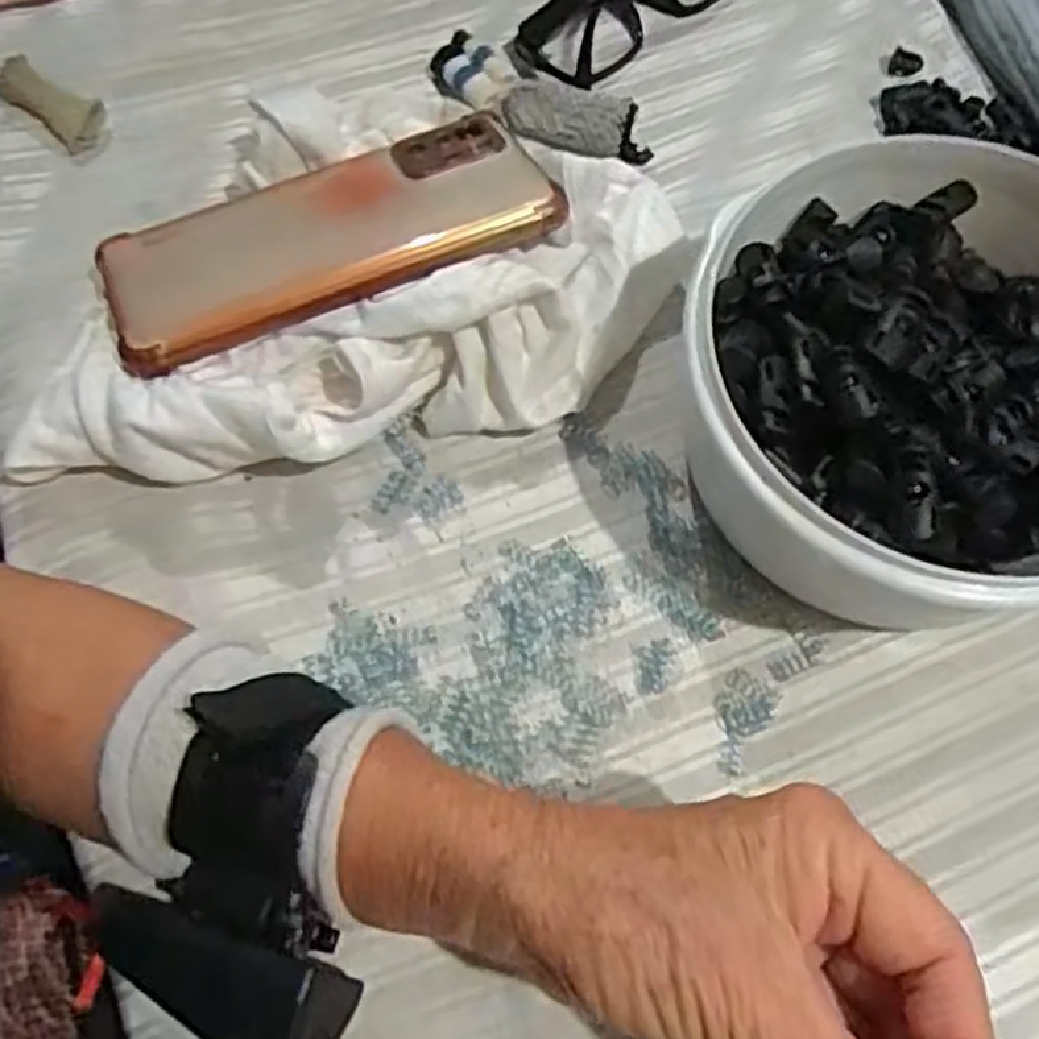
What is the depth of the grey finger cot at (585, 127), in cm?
40.2
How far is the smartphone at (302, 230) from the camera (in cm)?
35.2
